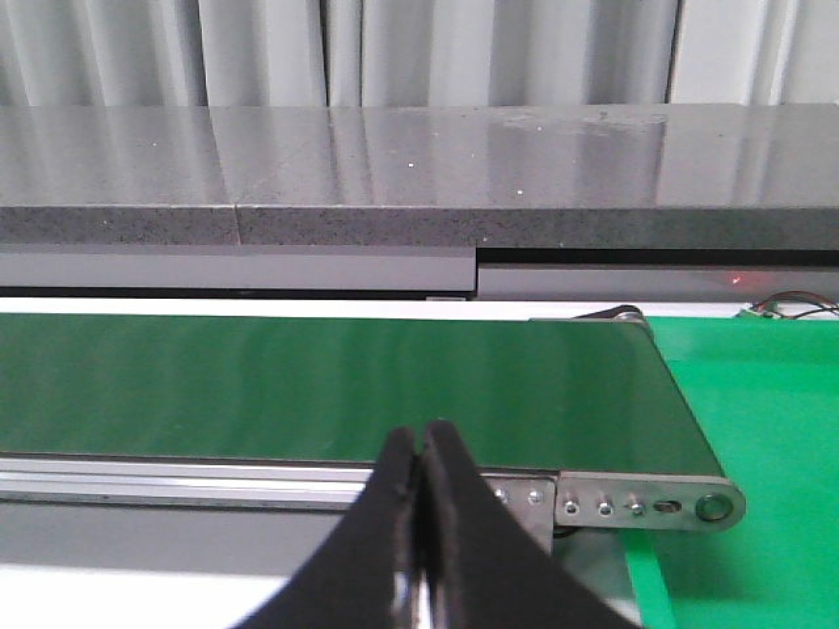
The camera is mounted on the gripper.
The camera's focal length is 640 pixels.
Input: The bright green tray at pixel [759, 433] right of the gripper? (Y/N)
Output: Y
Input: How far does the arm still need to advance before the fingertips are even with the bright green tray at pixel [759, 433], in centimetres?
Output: 26.9
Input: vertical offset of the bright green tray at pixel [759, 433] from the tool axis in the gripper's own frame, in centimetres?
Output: down 15.8
